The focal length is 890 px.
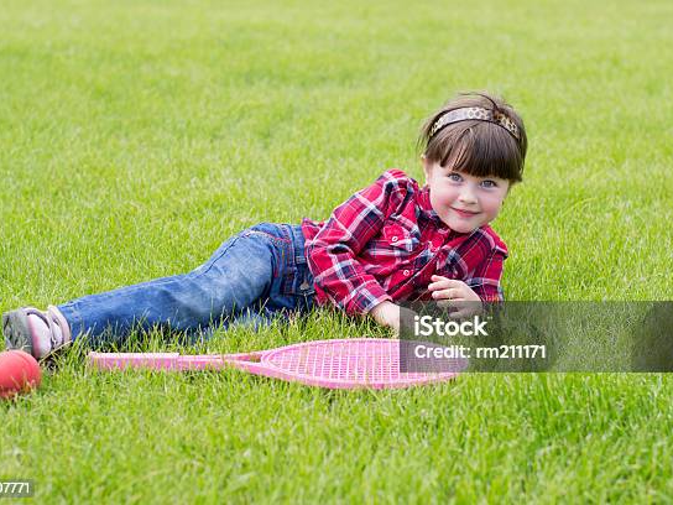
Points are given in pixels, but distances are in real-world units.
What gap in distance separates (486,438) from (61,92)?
522cm

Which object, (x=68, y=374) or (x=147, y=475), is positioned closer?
(x=147, y=475)

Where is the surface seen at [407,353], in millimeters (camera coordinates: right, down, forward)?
(223, 317, 2810)

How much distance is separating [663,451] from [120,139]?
4333mm

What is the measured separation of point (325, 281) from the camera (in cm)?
325

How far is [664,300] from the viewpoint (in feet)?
11.1

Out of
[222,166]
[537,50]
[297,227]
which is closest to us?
[297,227]

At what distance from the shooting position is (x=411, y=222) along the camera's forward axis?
3.30 m

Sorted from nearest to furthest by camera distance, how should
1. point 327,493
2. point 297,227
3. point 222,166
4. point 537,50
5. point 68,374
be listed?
point 327,493
point 68,374
point 297,227
point 222,166
point 537,50

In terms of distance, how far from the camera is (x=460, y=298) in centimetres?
317

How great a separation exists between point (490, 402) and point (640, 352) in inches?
29.0

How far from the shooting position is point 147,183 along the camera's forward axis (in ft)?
15.7

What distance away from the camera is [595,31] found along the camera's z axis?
10.1 meters

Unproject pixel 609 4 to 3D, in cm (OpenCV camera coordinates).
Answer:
(411, -374, 1349)

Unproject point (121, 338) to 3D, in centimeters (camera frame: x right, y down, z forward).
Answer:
(-72, 29, 298)

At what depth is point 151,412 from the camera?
2507mm

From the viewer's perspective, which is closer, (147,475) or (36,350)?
(147,475)

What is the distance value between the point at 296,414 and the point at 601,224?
2347 mm

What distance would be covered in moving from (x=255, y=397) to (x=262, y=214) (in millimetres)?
1847

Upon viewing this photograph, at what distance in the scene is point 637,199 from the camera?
472 cm

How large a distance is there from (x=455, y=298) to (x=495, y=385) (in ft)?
2.02

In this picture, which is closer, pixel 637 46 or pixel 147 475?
pixel 147 475

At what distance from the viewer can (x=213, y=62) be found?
7619 mm
